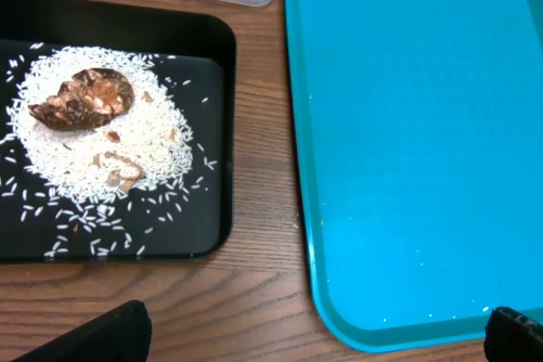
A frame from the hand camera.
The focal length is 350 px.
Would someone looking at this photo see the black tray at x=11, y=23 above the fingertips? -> Yes.
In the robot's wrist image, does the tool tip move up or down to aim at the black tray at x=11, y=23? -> Up in the wrist-cam view.
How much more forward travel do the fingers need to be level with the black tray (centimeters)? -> It's 21 centimeters.
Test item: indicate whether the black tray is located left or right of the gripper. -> That's left.
